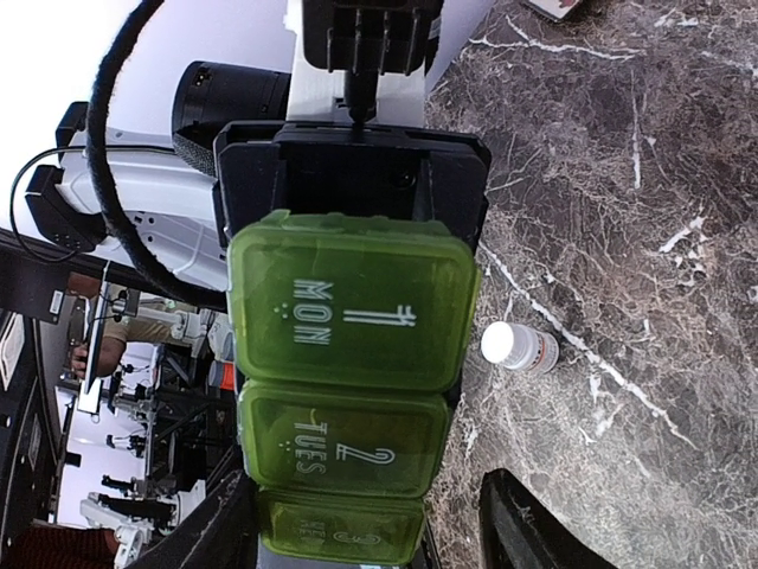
Which is further off, the white bottle or the lid @ (x=309, y=439)? -> The white bottle.
Measure the width of the white bottle from the image. -> 3.0 centimeters.
The green container @ (x=344, y=301): how wide? -> 4.2 centimeters.
Please give distance of the white bottle @ (x=514, y=346) from the lid @ (x=309, y=439). -> 20.7 centimeters.
